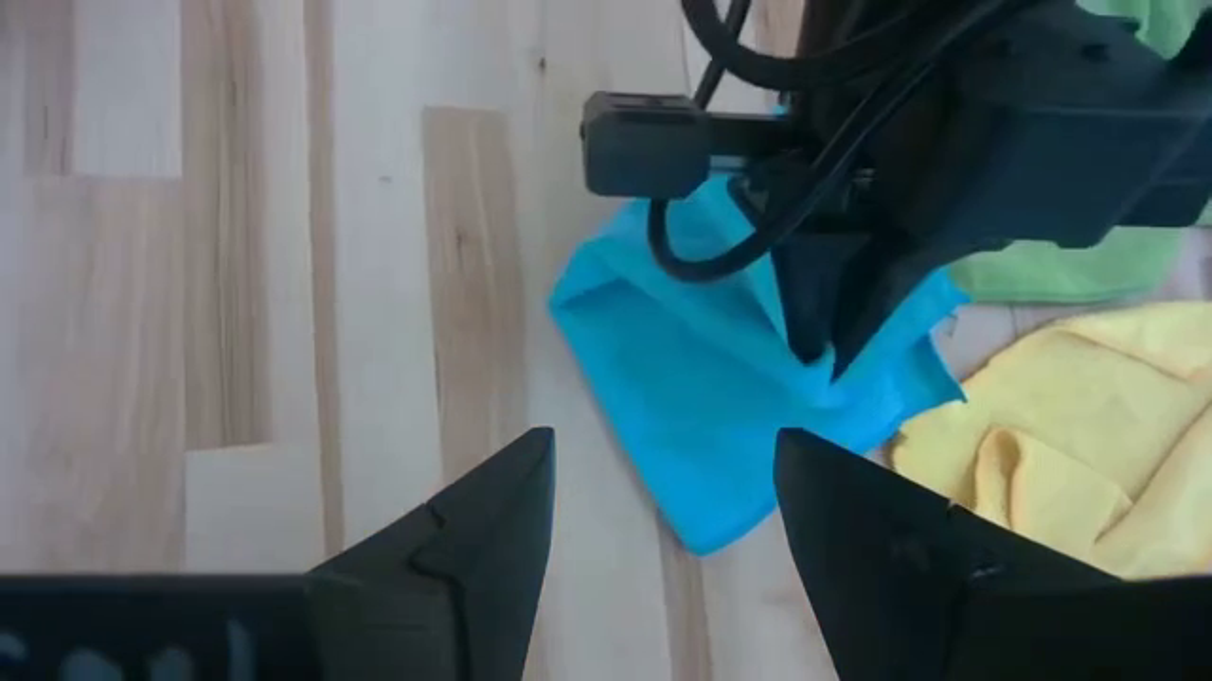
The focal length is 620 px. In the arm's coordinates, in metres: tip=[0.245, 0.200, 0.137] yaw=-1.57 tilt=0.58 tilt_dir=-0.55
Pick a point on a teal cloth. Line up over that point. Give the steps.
Teal cloth: pixel (701, 381)
Where the gripper would land: (512, 434)
Offset right in the picture: about 0.082 m
Offset up in the picture: about 0.024 m
Picture right, in the arm's axes = (cos(yaw), sin(yaw)) = (cos(-1.57), sin(-1.57)) = (0.001, -1.000)
Picture up, in the arm's axes = (-sin(yaw), cos(yaw)) = (1.000, 0.001)
Move = offset right * picture right + offset up * picture up = 0.082 * (0.001, -1.000) + 0.024 * (1.000, 0.001) = (0.024, -0.082) m
New position = tip + move = (0.245, 0.200) + (0.024, -0.082) = (0.269, 0.118) m
Distance to move = sqrt(0.024^2 + (-0.082)^2) = 0.085 m
Lined up already (within 0.02 m)? 0.085 >= 0.02, so no
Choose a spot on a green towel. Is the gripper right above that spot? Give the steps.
Green towel: pixel (1036, 273)
Where the gripper would land: (512, 434)
Offset right in the picture: about 0.315 m
Offset up in the picture: about 0.097 m
Picture right, in the arm's axes = (cos(yaw), sin(yaw)) = (cos(-1.57), sin(-1.57)) = (0.001, -1.000)
Picture up, in the arm's axes = (-sin(yaw), cos(yaw)) = (1.000, 0.001)
Move = offset right * picture right + offset up * picture up = 0.315 * (0.001, -1.000) + 0.097 * (1.000, 0.001) = (0.097, -0.315) m
New position = tip + move = (0.245, 0.200) + (0.097, -0.315) = (0.342, -0.115) m
Distance to move = sqrt(0.097^2 + (-0.315)^2) = 0.330 m
Lined up (within 0.02 m)? 0.330 >= 0.02, so no
